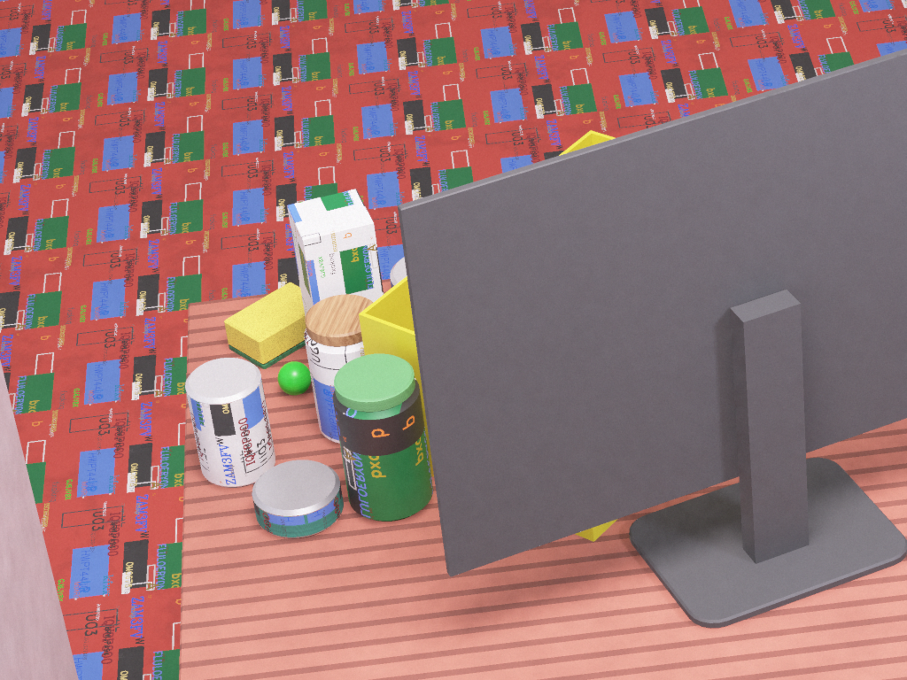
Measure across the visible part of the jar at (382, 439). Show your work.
Actual size ≈ 16.1 cm
Endpoints: (370, 354), (394, 520)
Apparent size = √((394 - 370)² + (520 - 354)²) = 168 px
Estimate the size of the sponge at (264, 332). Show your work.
Actual size ≈ 8.5 cm
Endpoints: (234, 351), (303, 310)
Apparent size = √((303 - 234)² + (351 - 310)²) = 80 px
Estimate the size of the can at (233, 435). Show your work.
Actual size ≈ 12.7 cm
Endpoints: (218, 358), (243, 486)
Apparent size = √((243 - 218)² + (486 - 358)²) = 130 px
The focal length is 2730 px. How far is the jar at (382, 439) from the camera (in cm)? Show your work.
Depth = focal length · actual size / apparent size = 2730 · 16.1 / 168 = 261.6 cm
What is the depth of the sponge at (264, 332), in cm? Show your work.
Depth = focal length · actual size / apparent size = 2730 · 8.5 / 80 = 290.1 cm
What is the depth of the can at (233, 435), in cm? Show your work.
Depth = focal length · actual size / apparent size = 2730 · 12.7 / 130 = 266.7 cm
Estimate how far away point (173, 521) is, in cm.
392.9
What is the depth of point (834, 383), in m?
2.445
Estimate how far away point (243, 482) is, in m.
2.664
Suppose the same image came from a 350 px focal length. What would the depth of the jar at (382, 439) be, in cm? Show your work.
Depth = focal length · actual size / apparent size = 350 · 16.1 / 168 = 33.5 cm
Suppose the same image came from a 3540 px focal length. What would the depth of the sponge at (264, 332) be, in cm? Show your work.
Depth = focal length · actual size / apparent size = 3540 · 8.5 / 80 = 376.1 cm
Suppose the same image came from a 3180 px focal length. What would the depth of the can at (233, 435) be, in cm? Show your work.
Depth = focal length · actual size / apparent size = 3180 · 12.7 / 130 = 310.7 cm
